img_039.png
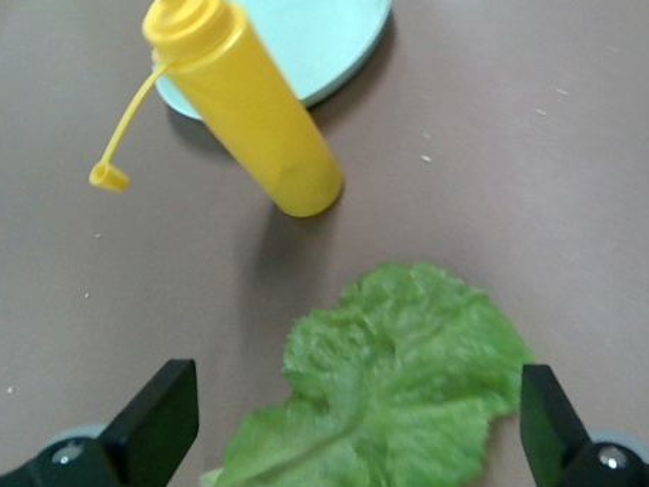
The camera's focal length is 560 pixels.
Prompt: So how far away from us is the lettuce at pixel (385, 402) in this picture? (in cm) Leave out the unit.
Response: 26.2

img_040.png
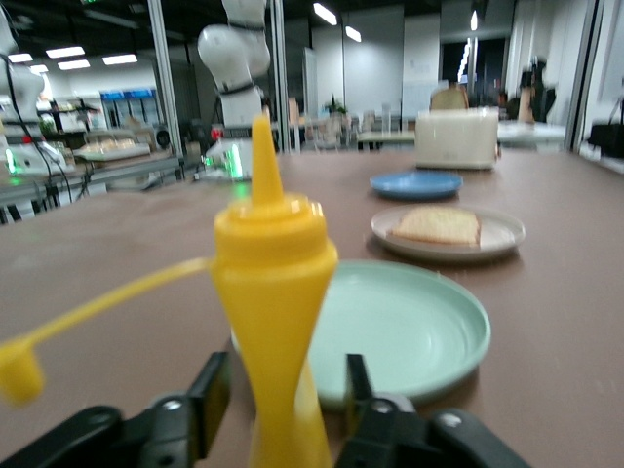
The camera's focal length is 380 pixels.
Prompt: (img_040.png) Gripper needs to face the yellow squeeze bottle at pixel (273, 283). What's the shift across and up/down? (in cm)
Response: left: 0.2, up: 5.2

